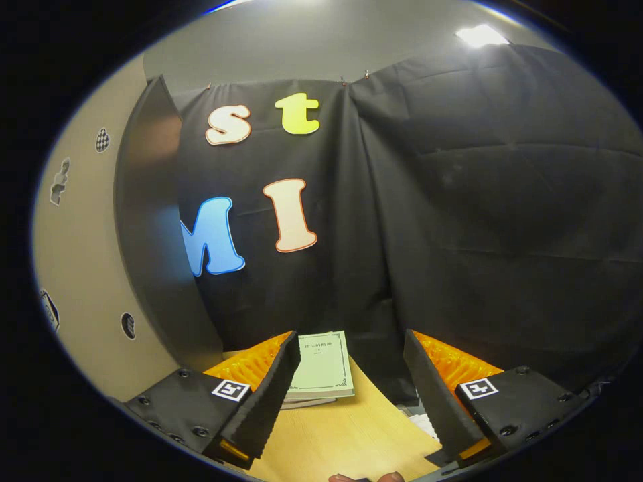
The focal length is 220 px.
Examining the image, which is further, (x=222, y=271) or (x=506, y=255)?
(x=222, y=271)

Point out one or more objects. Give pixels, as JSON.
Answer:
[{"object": "wooden table", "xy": [349, 442]}, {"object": "door", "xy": [78, 268]}]

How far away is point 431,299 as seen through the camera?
650mm

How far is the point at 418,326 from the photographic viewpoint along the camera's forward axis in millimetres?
678

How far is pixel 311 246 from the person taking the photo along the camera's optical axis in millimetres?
849

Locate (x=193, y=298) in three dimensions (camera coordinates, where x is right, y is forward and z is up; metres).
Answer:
(-0.352, 0.489, -0.171)

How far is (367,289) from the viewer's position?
2.683ft

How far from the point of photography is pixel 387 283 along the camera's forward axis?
77.8cm

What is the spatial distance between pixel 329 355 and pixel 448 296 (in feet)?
1.453

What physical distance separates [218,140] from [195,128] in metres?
0.134

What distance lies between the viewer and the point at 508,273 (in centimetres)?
43.6

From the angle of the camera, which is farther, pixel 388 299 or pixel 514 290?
pixel 388 299

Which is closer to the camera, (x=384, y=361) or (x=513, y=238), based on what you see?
(x=513, y=238)

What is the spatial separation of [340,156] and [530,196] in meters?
0.733

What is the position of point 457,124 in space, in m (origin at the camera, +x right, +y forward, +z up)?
(0.424, 0.496, 0.440)

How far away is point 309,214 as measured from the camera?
33.13 inches

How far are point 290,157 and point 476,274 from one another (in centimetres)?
84.1

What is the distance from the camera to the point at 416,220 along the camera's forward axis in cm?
68.0
